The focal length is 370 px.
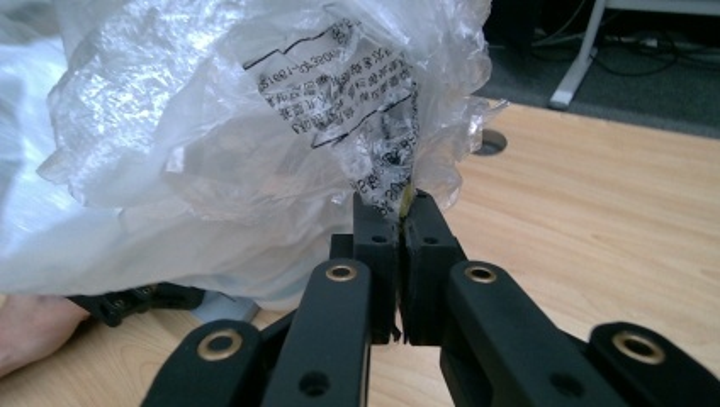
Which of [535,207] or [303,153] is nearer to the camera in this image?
[303,153]

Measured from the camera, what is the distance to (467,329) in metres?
0.06

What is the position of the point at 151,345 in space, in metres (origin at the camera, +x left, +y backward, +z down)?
(0.179, -0.317, 0.123)

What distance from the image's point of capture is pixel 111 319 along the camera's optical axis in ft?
0.89

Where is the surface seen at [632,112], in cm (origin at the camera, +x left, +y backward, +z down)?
(-99.9, -133.9, -33.1)

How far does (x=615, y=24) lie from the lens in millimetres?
1648

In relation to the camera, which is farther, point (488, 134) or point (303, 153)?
point (488, 134)

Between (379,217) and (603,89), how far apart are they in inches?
68.49

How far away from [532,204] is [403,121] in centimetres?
30.9

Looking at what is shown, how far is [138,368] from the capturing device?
0.30 metres

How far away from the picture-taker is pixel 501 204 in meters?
0.36

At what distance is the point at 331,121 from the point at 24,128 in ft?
0.38

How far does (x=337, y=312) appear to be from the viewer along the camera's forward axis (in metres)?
0.06

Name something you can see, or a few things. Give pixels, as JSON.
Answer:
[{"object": "wrapper", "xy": [281, 119]}]

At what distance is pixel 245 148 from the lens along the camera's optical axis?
0.311 feet

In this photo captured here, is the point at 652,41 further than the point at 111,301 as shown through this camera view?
Yes

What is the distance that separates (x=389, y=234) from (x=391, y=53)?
1.66 inches

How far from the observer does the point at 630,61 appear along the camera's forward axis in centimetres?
155.7
